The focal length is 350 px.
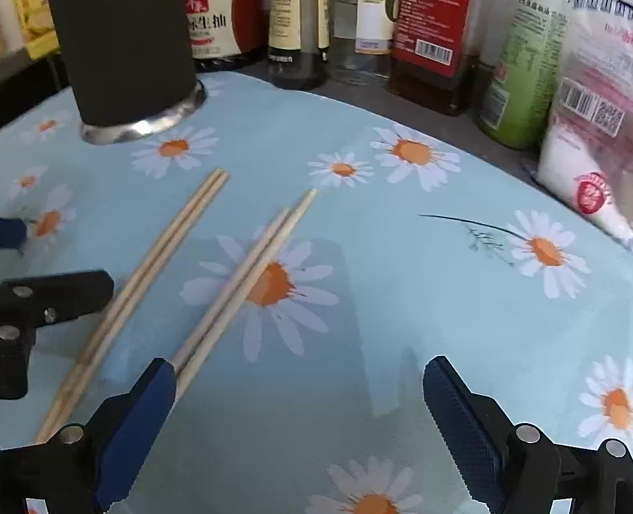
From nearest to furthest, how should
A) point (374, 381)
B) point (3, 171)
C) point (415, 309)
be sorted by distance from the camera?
point (374, 381)
point (415, 309)
point (3, 171)

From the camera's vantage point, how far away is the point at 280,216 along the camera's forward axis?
0.179 meters

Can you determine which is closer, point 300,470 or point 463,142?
point 300,470

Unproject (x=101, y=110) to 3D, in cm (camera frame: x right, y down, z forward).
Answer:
(-16.1, -11.4, 21.5)

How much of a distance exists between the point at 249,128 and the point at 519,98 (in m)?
0.201

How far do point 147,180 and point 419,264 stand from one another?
16.5 centimetres

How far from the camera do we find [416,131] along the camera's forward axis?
23.7 centimetres

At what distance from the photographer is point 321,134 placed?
230 millimetres

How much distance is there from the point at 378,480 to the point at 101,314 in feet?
0.438

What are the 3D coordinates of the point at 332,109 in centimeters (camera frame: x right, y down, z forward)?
(1.4, -11.3, 25.5)

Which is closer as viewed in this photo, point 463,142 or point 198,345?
point 198,345

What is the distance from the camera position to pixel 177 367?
12.5 cm

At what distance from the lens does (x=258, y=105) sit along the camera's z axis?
0.259 meters

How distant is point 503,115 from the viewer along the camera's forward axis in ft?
0.746

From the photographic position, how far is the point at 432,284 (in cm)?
15.6

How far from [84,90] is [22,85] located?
22.94 inches

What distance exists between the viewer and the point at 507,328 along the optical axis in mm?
142

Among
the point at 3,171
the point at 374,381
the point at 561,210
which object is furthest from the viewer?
the point at 3,171

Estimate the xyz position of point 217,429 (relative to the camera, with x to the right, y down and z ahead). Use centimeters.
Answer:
(-3.4, 6.1, 11.1)

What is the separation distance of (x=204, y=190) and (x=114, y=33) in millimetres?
136

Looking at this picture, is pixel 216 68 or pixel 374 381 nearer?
pixel 374 381

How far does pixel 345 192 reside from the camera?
0.633 ft

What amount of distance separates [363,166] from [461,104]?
0.431 ft
